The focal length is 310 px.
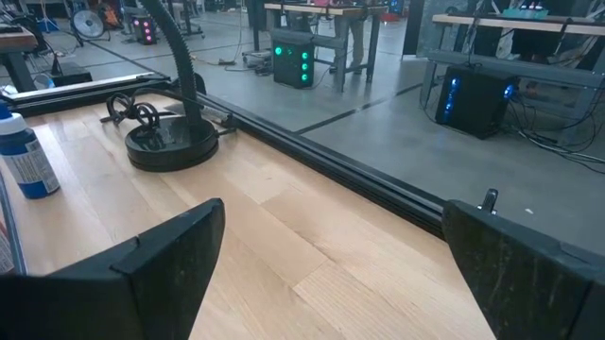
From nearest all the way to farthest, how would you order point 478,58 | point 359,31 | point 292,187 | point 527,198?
point 292,187
point 527,198
point 478,58
point 359,31

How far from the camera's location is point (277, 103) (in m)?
2.987

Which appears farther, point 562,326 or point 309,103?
point 309,103

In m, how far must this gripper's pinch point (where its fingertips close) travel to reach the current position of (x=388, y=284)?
0.185

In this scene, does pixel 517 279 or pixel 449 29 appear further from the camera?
pixel 449 29

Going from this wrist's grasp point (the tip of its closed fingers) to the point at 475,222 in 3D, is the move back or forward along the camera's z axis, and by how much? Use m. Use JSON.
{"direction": "back", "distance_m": 0.022}

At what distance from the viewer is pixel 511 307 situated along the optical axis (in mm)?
75

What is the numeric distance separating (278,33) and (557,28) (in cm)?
245.9

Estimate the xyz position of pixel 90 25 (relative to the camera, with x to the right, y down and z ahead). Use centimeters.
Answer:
(-320.0, -220.8, 458.0)

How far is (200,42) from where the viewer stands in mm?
4645

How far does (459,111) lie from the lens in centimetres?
238.6

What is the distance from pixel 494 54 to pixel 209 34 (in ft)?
13.356

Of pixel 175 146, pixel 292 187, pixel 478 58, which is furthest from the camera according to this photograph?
pixel 478 58

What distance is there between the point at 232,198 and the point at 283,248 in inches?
4.11

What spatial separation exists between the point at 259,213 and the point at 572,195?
2.113 metres

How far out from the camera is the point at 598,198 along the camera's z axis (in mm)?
1706

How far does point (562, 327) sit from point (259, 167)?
0.388 m

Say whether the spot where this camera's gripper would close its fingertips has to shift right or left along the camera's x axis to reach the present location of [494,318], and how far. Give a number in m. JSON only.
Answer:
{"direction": "right", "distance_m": 0.041}

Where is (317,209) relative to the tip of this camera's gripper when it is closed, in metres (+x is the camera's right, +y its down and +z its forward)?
(0.007, 0.025, 0.244)

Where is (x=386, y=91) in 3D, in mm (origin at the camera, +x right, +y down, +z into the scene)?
(909, -866, 3313)

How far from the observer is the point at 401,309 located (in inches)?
9.56

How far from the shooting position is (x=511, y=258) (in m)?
0.074

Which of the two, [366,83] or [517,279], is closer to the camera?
[517,279]

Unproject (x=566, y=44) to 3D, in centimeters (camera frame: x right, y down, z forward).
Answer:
(176.4, -84.2, 202.4)

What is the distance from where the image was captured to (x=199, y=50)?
14.438 ft

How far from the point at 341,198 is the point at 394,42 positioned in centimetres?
470.5

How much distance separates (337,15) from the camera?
3.087 metres
